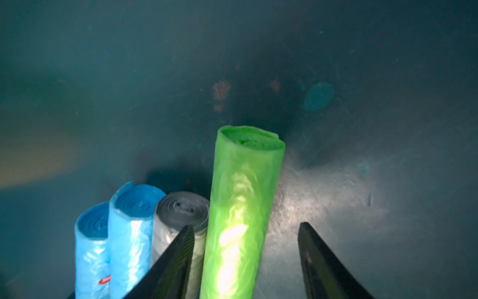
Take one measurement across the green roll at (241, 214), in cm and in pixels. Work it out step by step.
Real size ~ 3.8 cm
Edges: (210, 211), (269, 217)
Apparent size = sqrt((269 - 210)**2 + (217 - 211)**2) = 59 px
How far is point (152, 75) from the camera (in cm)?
14.1
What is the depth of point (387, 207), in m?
0.110
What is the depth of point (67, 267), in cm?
27.0
